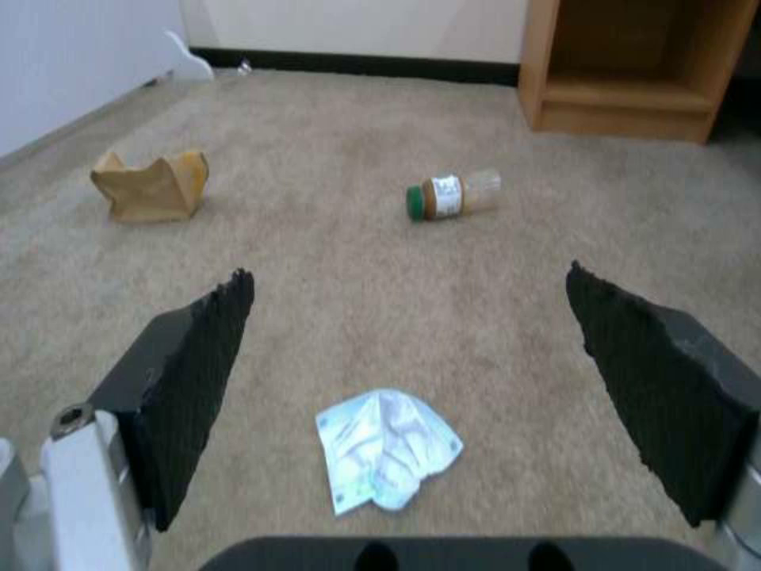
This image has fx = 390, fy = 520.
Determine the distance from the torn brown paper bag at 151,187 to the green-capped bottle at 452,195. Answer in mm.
496 mm or so.

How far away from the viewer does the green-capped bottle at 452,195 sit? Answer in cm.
About 64.2 cm.

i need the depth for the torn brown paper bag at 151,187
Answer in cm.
Roughly 63.0 cm from the viewpoint.

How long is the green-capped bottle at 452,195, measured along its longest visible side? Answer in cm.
It measures roughly 17.3 cm.

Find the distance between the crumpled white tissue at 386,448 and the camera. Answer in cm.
36.5 cm.

